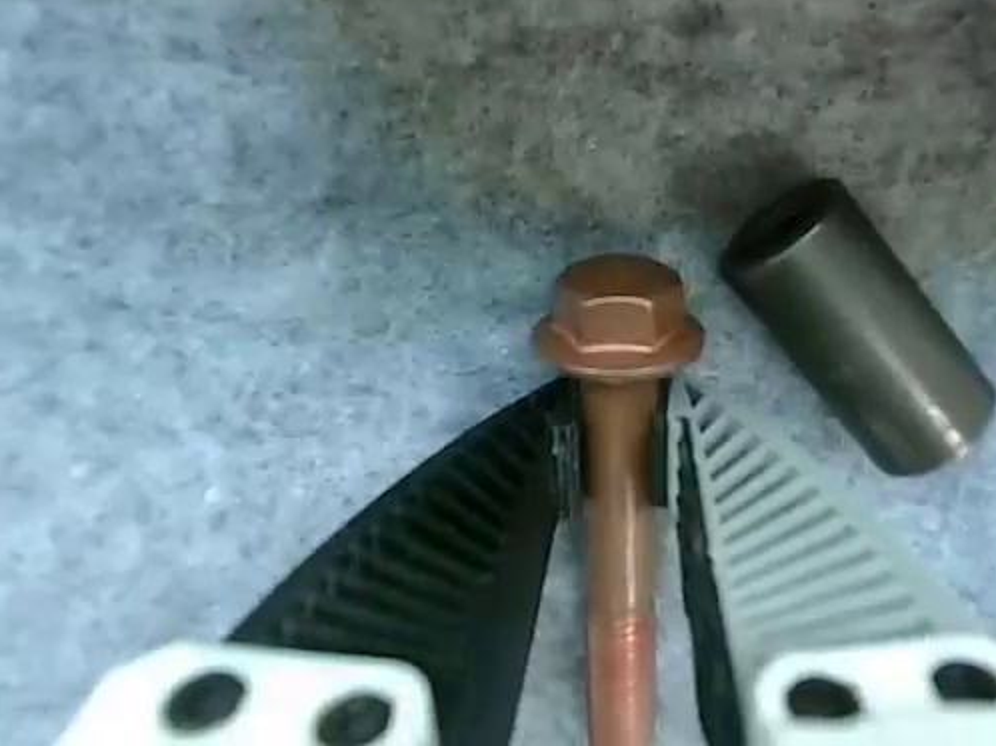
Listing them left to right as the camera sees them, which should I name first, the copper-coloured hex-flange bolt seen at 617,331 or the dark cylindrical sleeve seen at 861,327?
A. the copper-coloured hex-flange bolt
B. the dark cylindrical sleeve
A.

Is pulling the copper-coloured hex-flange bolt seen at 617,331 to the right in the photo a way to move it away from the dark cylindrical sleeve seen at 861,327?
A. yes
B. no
B.

